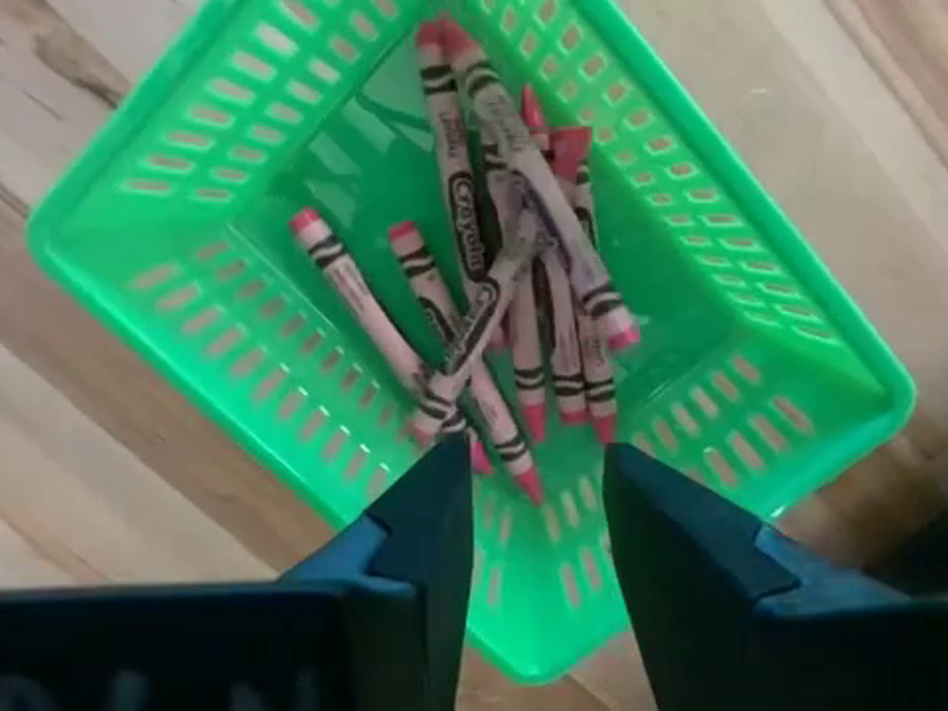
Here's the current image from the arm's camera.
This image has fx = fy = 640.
Is the green bin at 188,297 left or right of the gripper, and by how much in cm? Answer in JSON. Positive means left.
Answer: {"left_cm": 8.3}
Report the depth value at the green bin at 188,297. Answer in cm. Answer in JSON.
Answer: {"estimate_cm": 15.0}
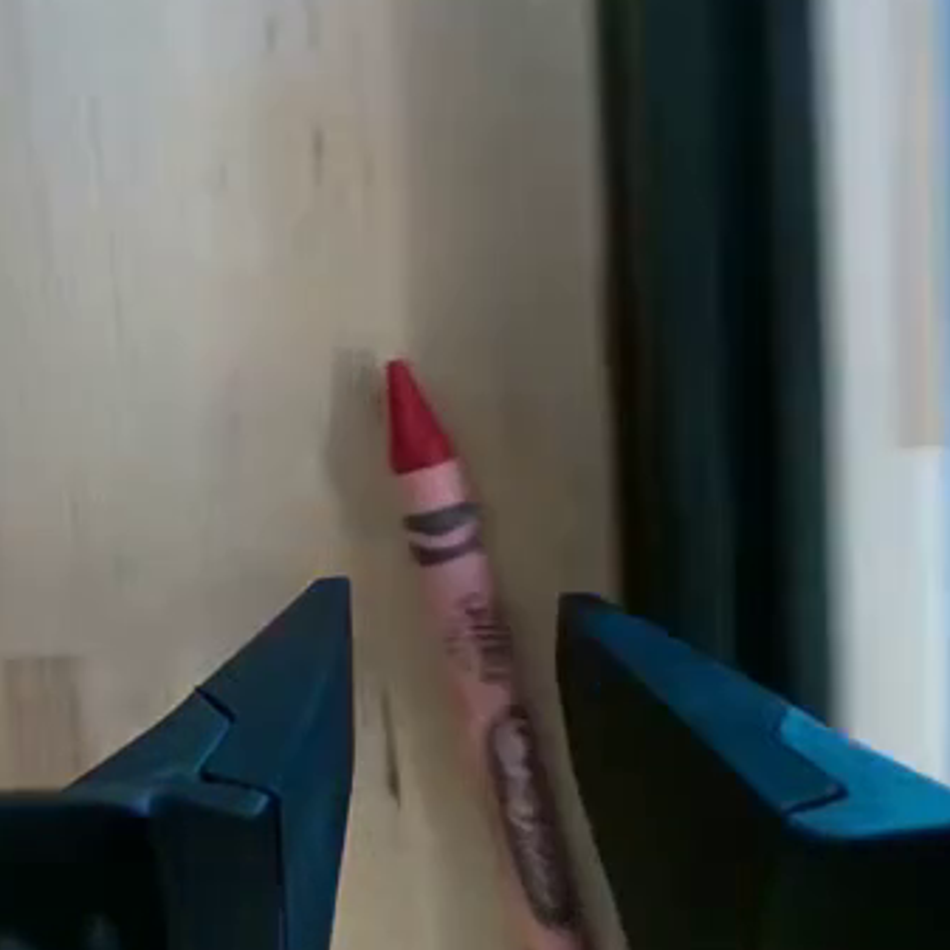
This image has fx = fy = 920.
Is the red crayon at 452,565 left or right of the gripper, and by how much in cm? Answer in JSON. Count left as positive.
Answer: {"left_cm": 0.3}
Report the depth value at the black frame rail at 706,300. Answer in cm. Answer in JSON.
Answer: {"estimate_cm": 10.8}
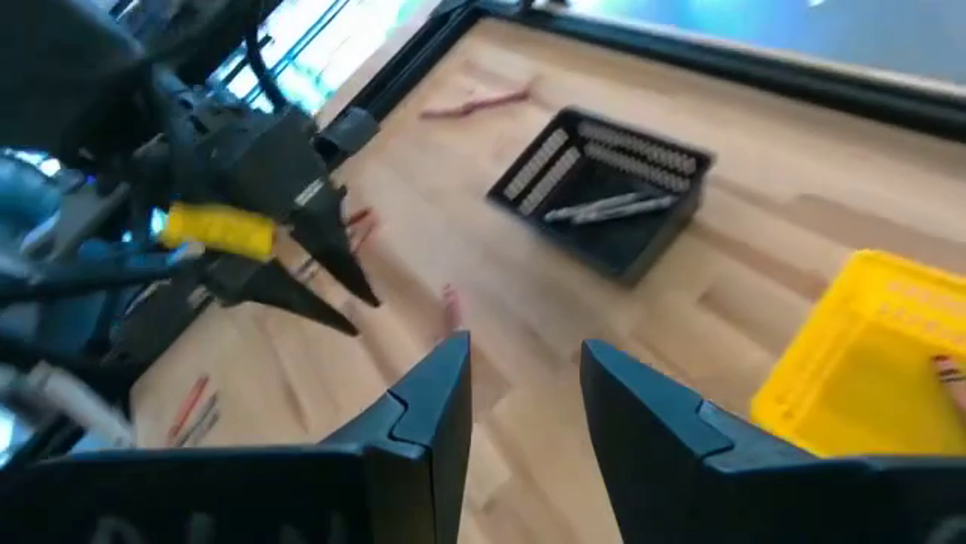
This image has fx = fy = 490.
Is the black bin at 604,188 left or right of the gripper, and by how much in cm? Answer in JSON. Use signs: + is left.
Answer: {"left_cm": -8.8}
Report the depth value at the black bin at 604,188. Answer in cm. Answer in JSON.
Answer: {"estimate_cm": 43.7}
